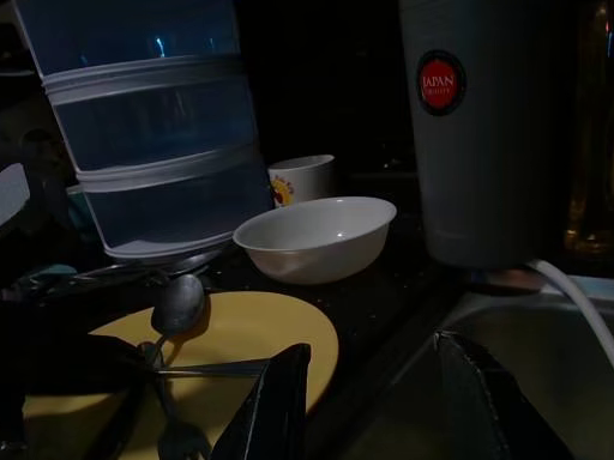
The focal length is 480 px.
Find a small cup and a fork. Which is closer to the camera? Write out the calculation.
Small cup: pixel (301, 179), depth ~ 56.3 cm
Fork: pixel (184, 443), depth ~ 24.4 cm
Comparison: 24.4 < 56.3
Closer: fork
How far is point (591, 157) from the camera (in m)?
0.379
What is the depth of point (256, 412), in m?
0.081
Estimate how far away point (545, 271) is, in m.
0.406
